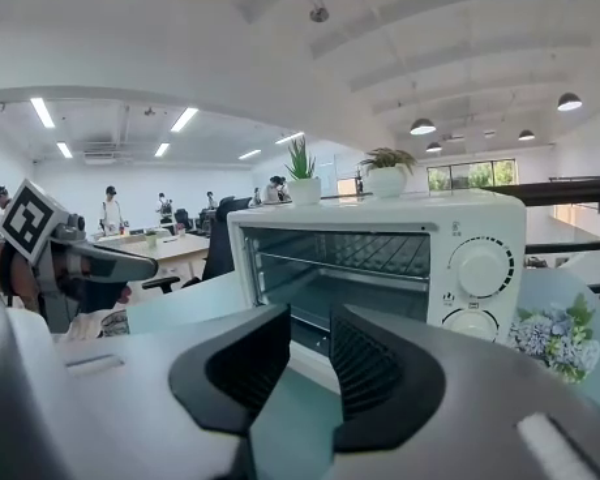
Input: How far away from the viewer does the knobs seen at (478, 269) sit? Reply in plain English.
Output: Estimated at 120 mm.
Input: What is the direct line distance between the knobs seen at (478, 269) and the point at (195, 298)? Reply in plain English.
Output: That's roughly 731 mm.
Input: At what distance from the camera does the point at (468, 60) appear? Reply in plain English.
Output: About 1899 mm from the camera.
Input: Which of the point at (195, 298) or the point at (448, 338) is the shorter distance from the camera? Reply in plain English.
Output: Going with the point at (448, 338).
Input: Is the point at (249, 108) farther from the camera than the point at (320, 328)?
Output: yep
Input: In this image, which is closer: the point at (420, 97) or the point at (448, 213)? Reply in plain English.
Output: Going with the point at (448, 213).
